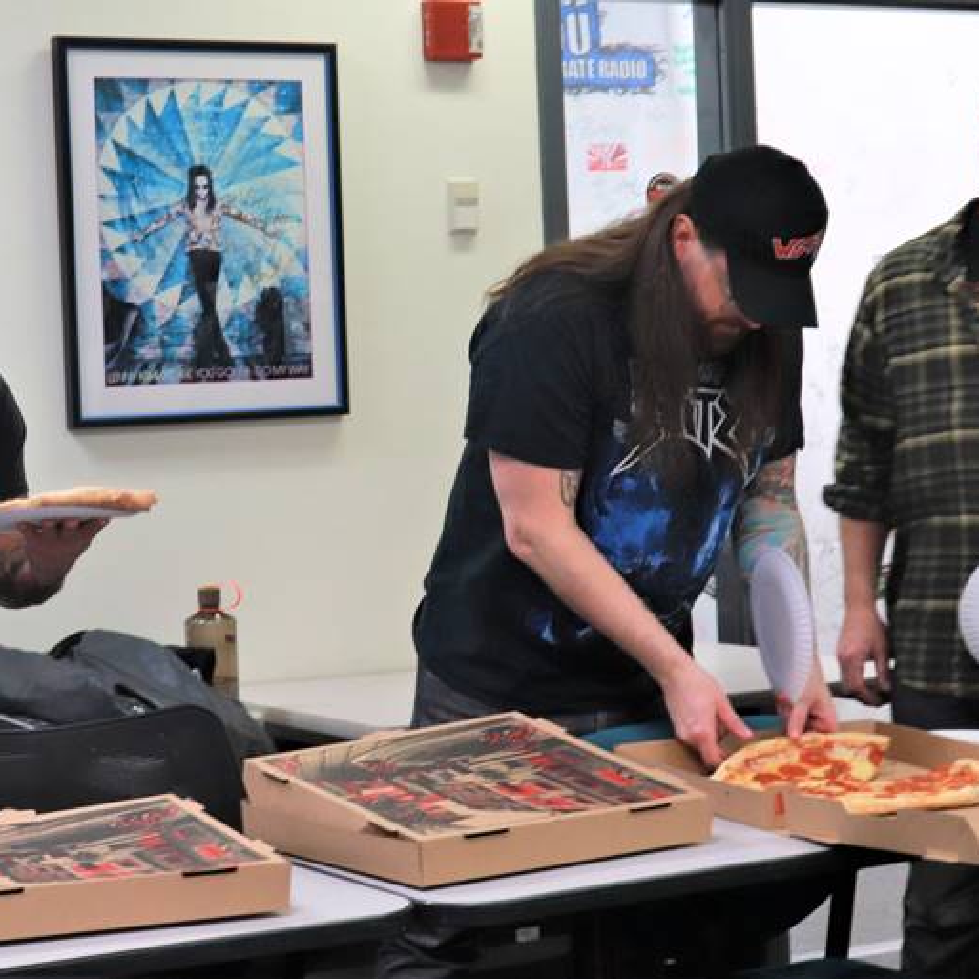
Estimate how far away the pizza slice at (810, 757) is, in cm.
265.8
